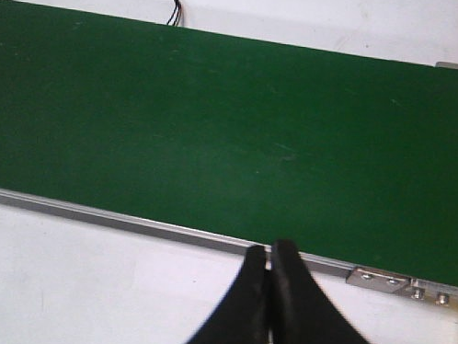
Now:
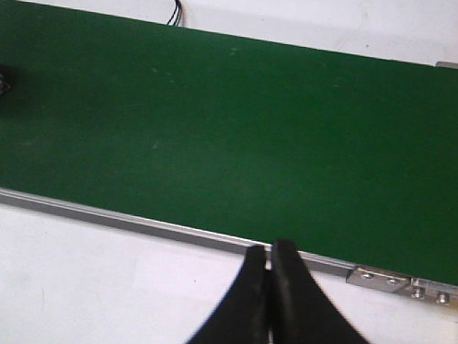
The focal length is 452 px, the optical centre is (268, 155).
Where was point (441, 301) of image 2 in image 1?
[441, 302]
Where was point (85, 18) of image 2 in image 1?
[84, 18]
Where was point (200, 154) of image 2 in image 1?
[199, 155]
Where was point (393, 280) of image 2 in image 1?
[392, 280]
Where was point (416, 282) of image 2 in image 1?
[415, 283]
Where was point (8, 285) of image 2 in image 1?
[7, 286]
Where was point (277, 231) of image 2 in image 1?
[275, 232]
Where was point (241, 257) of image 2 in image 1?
[241, 257]
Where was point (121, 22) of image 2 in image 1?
[120, 22]
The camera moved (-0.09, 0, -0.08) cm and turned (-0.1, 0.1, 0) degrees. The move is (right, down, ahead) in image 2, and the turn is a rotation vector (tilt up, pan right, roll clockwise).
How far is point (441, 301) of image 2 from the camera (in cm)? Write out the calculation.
In image 1: (441, 302)
Lens distortion: small
Without the rotation = (441, 302) rotated by (0.1, -0.1, 0) degrees = (440, 301)
Disparity in x = 440 - 441 = -1 px, too small to triangulate
Depth by eye ≈ 27.9 cm
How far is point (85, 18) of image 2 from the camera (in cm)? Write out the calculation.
In image 1: (84, 18)
Lens distortion: small
Without the rotation = (84, 18) rotated by (0.1, -0.1, 0) degrees = (83, 17)
Disparity in x = 83 - 85 = -2 px, too small to triangulate
Depth by eye ≈ 35.6 cm
